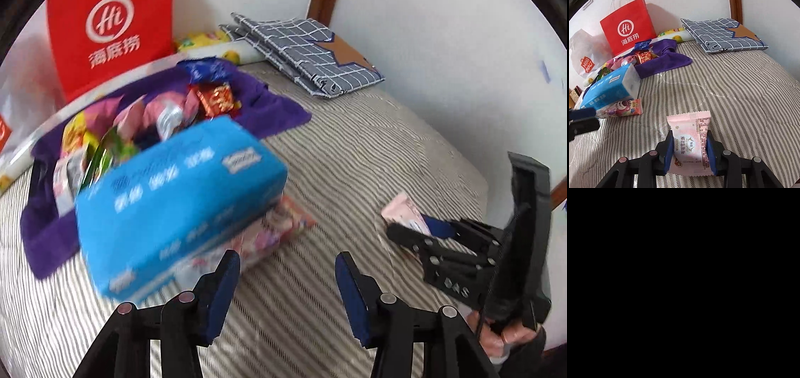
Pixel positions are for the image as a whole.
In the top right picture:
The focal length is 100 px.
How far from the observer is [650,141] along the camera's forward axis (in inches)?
5.03

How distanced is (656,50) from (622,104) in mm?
274

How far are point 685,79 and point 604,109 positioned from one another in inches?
7.10

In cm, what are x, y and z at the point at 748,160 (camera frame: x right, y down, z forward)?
(5.2, 5.2, 5.9)

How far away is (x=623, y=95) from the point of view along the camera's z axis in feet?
0.552

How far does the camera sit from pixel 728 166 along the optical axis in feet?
0.174

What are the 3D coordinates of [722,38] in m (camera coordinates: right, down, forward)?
(0.122, -0.191, 0.298)

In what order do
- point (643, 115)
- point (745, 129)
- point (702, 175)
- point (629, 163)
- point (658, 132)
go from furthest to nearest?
point (643, 115), point (658, 132), point (745, 129), point (702, 175), point (629, 163)

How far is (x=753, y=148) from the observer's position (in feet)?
0.307

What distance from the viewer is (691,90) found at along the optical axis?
0.185 m

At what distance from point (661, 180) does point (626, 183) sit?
64 millimetres

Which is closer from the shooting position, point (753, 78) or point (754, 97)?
point (754, 97)

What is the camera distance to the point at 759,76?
18.2 centimetres

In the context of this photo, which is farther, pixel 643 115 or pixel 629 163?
pixel 643 115

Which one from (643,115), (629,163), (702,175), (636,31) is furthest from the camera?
(636,31)

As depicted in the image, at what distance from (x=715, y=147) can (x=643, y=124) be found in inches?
4.60

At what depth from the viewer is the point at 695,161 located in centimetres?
9.0

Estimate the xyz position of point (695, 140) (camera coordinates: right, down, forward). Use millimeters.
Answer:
(11, 47, 98)

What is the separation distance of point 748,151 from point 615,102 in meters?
0.233

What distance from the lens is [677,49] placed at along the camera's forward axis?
358 millimetres

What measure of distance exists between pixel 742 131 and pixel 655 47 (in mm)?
408

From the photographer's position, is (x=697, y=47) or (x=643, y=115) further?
(x=697, y=47)

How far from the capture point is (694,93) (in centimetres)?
17.7
